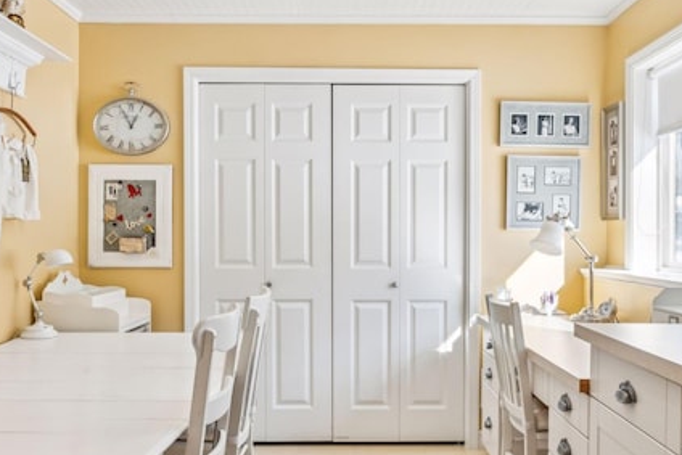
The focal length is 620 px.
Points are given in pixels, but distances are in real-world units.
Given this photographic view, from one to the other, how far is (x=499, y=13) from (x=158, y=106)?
6.51ft

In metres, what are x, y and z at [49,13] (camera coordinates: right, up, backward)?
(-1.50, 1.10, -3.20)

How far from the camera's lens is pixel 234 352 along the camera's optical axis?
1.76 metres

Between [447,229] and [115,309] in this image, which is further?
[447,229]

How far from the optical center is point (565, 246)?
3.55m

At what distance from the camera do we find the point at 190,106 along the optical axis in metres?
3.50

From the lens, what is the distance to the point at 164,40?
139 inches

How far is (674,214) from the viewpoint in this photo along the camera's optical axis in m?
3.07

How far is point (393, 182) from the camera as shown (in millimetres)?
3544

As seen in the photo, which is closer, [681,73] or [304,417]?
[681,73]

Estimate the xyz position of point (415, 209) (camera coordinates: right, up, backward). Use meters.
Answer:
(0.43, 0.10, -3.55)

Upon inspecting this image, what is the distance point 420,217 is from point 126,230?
167 centimetres

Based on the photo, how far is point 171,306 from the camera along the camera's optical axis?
3.51m

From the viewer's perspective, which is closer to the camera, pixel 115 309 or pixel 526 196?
pixel 115 309

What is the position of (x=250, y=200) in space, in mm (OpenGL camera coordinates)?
(-520, 155, -3541)

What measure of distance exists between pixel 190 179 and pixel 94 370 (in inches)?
62.3

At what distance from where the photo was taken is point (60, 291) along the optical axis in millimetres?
2976

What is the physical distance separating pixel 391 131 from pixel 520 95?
0.76 m

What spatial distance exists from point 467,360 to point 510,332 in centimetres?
113

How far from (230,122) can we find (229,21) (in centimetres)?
57

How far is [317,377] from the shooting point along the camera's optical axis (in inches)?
139
